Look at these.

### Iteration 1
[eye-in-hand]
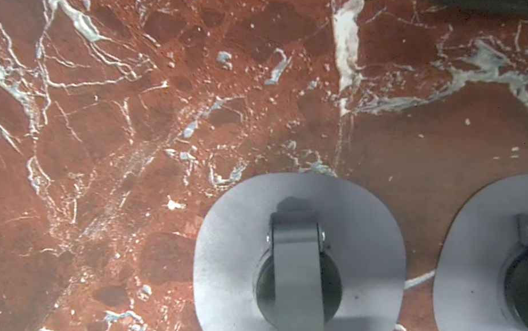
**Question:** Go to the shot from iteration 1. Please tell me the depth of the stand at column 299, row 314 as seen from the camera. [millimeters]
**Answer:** 117 millimetres


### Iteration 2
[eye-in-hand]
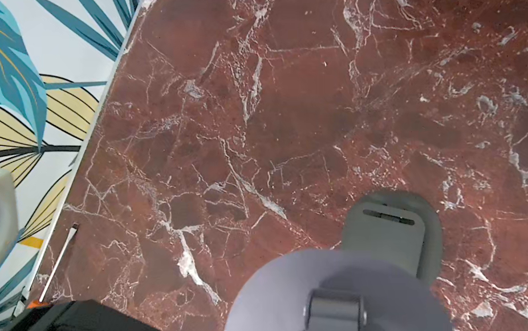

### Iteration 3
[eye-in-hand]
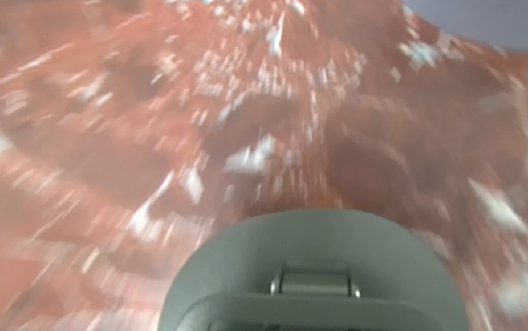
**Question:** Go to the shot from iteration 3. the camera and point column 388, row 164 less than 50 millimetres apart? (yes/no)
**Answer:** no

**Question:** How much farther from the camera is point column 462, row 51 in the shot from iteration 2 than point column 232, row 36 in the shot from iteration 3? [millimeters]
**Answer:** 179 millimetres

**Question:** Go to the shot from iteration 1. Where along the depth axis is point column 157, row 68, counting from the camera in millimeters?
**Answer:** 191 millimetres

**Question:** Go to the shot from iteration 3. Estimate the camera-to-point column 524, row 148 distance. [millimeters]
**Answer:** 109 millimetres

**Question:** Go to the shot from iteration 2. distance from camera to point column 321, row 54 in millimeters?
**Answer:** 376 millimetres

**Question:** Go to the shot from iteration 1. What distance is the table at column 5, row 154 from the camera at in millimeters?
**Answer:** 205 millimetres

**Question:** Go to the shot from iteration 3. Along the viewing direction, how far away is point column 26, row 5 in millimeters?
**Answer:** 141 millimetres

